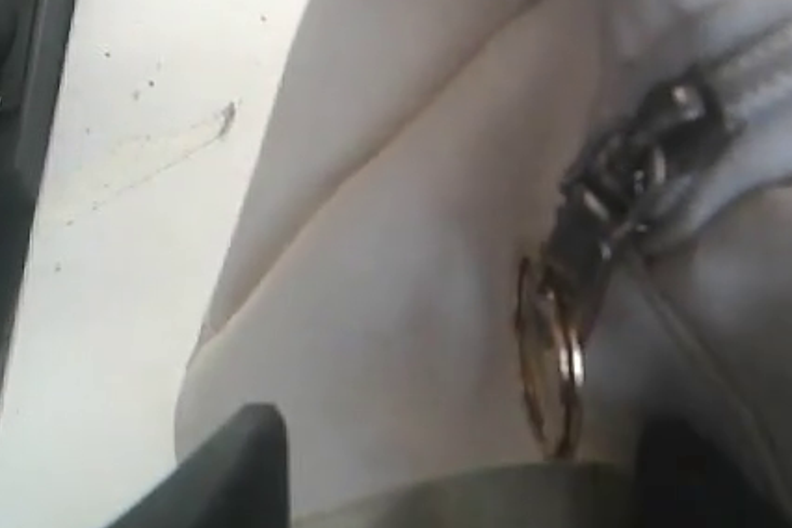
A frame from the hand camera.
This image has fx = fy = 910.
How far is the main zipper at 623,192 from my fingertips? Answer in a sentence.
The Euclidean distance from the gripper fingertips to the main zipper at 623,192 is 4.8 cm.
